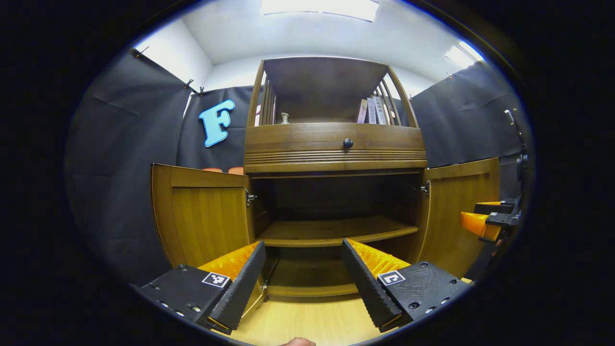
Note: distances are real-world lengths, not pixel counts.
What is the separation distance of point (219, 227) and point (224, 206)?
0.165ft

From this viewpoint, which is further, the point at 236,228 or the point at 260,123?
the point at 260,123

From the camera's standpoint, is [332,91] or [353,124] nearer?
[353,124]

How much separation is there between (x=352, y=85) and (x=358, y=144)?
0.541 m

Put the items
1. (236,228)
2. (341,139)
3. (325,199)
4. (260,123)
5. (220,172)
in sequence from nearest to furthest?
(220,172) < (236,228) < (341,139) < (260,123) < (325,199)

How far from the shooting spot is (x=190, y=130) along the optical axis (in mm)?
703

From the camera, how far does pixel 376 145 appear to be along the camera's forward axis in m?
0.368

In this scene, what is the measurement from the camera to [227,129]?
79.6 centimetres

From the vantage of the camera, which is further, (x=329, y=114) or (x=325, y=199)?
(x=329, y=114)

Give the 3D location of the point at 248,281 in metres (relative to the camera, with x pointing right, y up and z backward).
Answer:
(-0.043, -0.090, -0.081)

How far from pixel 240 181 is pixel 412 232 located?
51.8cm

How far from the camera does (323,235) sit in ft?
1.370

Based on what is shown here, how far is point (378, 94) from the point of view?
0.656m

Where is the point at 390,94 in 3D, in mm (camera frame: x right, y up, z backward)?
(392, 424, -549)

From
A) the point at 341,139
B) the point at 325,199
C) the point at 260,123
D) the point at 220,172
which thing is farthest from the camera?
the point at 325,199

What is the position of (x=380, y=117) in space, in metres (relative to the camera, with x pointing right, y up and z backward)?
(0.347, 0.310, -0.622)

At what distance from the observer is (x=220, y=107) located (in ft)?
2.608

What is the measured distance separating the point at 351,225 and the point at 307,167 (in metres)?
0.315

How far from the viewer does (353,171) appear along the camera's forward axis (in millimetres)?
370

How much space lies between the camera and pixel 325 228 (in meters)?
0.496

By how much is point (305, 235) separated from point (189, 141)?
0.862 m

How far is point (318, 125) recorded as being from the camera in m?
0.386

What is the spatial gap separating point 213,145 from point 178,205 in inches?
29.36
